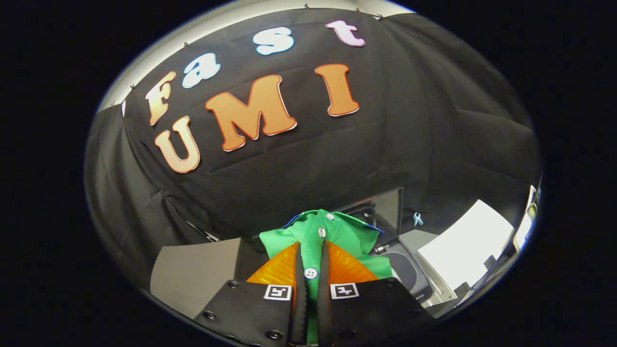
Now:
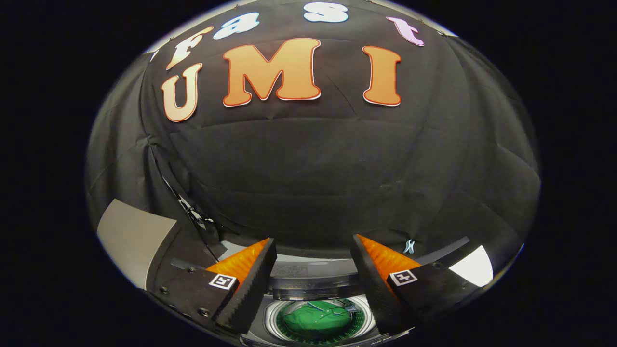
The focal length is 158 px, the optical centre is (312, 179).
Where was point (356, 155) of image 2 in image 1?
[340, 159]
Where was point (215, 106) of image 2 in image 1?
[217, 152]
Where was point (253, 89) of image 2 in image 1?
[244, 133]
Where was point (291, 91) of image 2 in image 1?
[274, 126]
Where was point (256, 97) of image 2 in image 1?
[248, 138]
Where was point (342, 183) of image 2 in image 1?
[338, 183]
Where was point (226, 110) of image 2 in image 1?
[227, 154]
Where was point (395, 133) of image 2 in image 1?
[363, 133]
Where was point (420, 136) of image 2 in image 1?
[384, 127]
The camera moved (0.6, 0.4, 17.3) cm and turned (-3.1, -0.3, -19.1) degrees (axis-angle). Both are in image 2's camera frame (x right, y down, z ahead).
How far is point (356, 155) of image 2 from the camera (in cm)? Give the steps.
In image 1: (340, 159)
Lens distortion: small
With the camera's turn undone = (340, 159) rotated by (3.1, 0.3, 19.1) degrees = (347, 161)
Disparity in x = 347 − 356 = -9 px, too small to triangulate
Estimated depth ≈ 60.6 cm
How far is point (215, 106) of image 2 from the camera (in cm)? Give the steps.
In image 1: (217, 152)
Lens distortion: too large to triangulate
Estimated depth ≈ 49.2 cm
